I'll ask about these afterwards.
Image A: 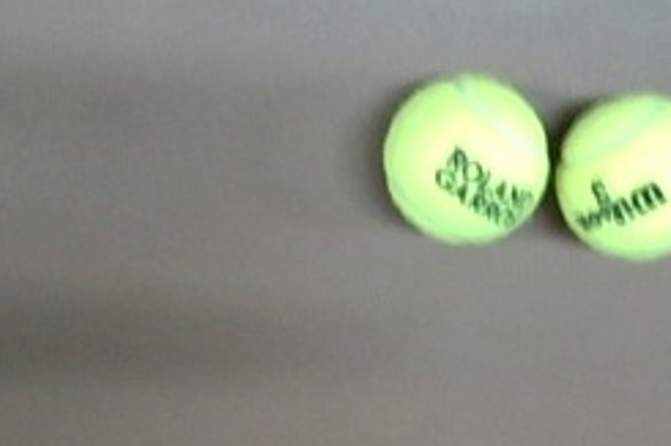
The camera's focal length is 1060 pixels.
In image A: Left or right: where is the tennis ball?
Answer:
right
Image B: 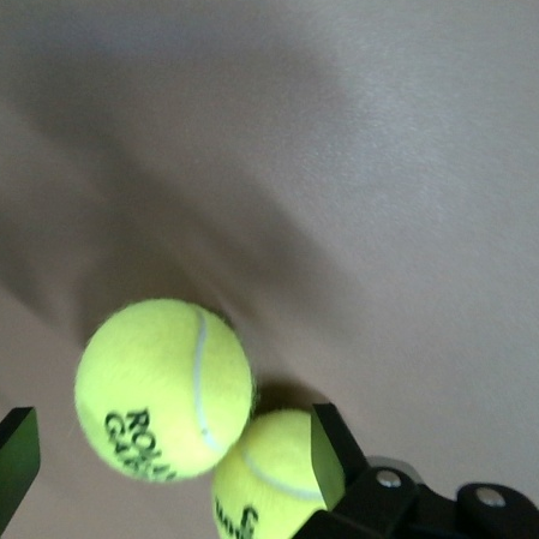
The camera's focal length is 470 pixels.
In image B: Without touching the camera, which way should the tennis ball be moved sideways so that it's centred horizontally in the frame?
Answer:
right
